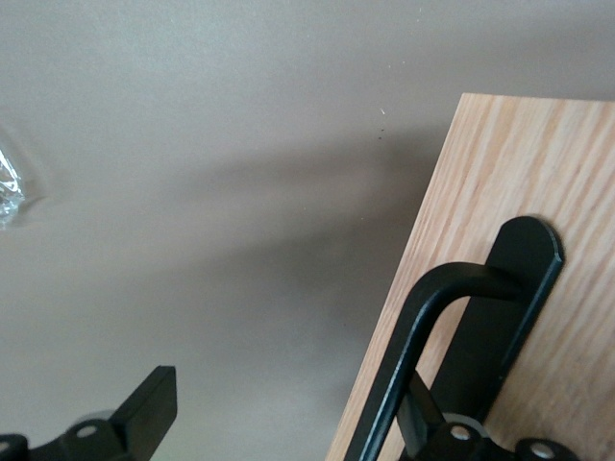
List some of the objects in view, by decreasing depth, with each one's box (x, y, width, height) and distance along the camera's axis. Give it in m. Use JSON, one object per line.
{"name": "clear plastic wrapper", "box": [0, 150, 25, 79], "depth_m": 0.310}
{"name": "wooden board with handle", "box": [327, 94, 288, 367], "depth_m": 0.149}

